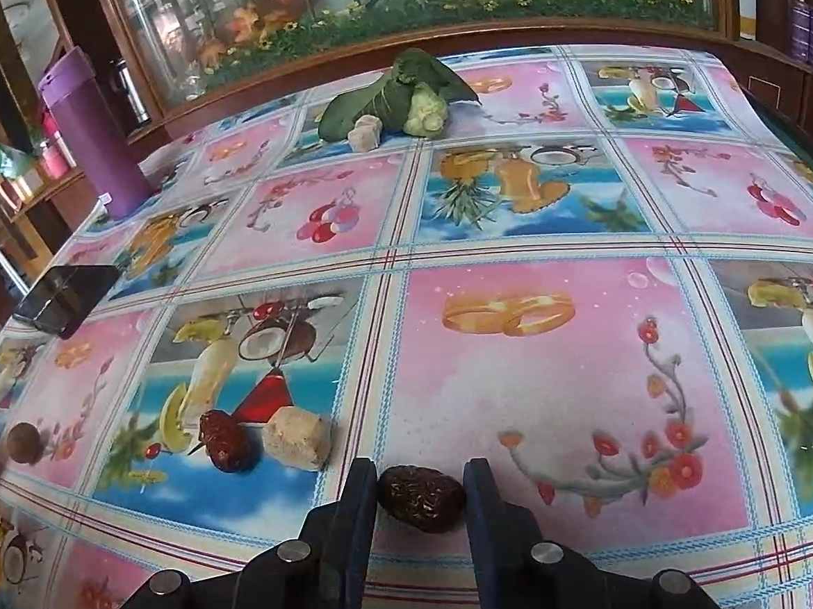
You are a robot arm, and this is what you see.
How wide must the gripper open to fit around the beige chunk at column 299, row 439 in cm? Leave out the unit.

2.4

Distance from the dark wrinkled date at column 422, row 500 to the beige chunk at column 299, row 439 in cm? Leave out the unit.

4.5

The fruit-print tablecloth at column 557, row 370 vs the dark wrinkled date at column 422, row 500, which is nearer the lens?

dark wrinkled date

